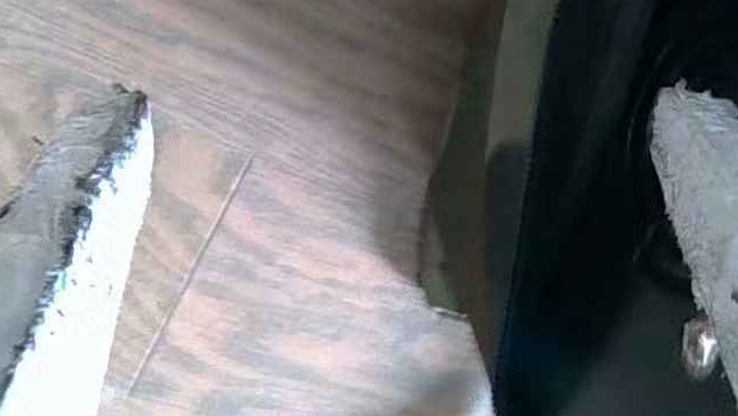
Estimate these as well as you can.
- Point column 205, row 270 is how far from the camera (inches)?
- Looks like 11.1in.
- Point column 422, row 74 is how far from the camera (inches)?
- Looks like 9.7in.
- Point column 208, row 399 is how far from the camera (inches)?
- Looks like 12.8in.
